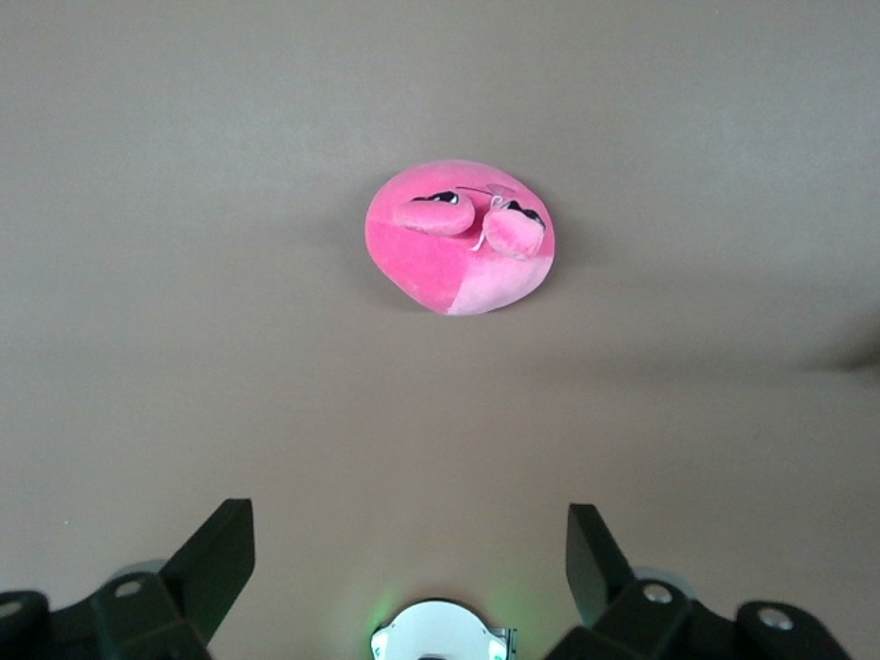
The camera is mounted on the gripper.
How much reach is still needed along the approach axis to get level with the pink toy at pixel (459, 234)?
That'd be 28.4 cm.
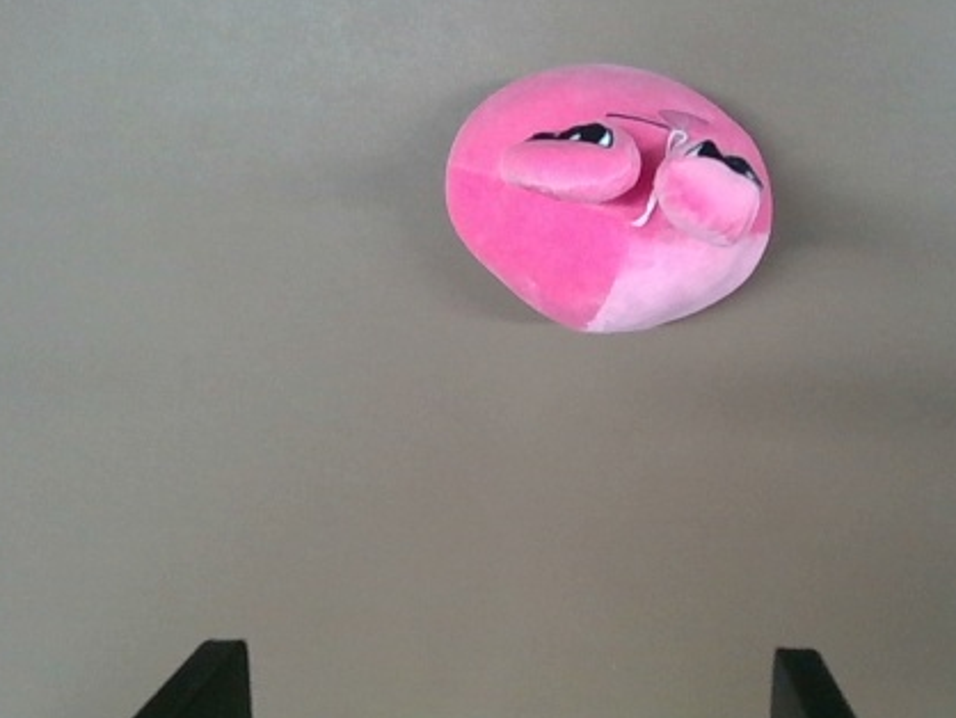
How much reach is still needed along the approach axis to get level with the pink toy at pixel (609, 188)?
That'd be 23.5 cm.
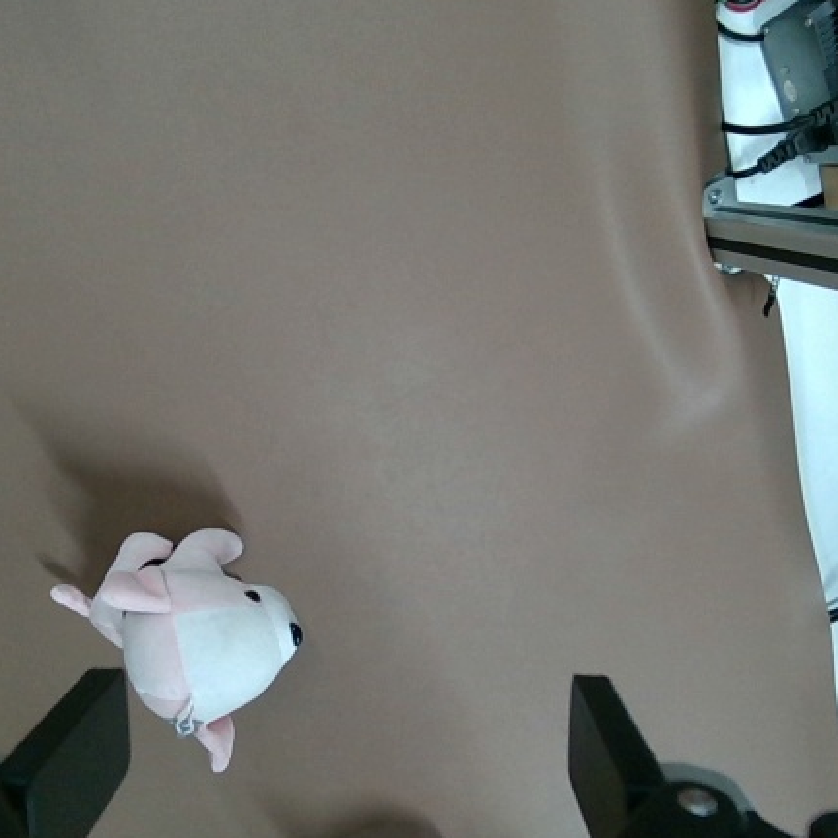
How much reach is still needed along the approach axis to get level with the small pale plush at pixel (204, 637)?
That'd be 27.7 cm.
